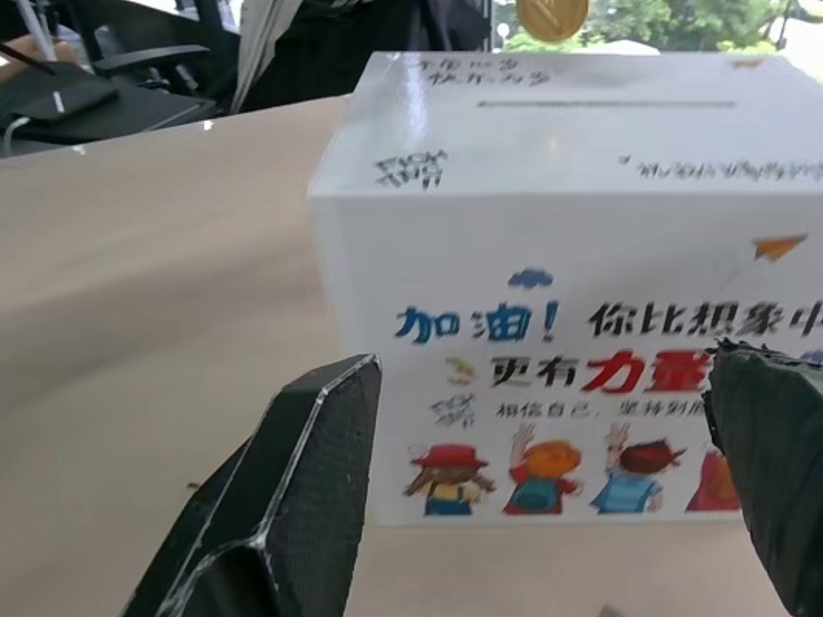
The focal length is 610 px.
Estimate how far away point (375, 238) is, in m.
0.16
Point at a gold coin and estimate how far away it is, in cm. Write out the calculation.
Pixel: (553, 5)
Edges: (517, 16), (588, 3)
Apparent span = √((588 − 517)² + (16 − 3)²) = 72 px
True span ≈ 2.7 cm
Depth = focal length × true span ÷ apparent span = 610 × 2.7 ÷ 72 = 22.9 cm
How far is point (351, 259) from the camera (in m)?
0.17
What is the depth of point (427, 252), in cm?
16.7
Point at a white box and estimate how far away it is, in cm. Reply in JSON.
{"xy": [628, 245], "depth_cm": 16.1}
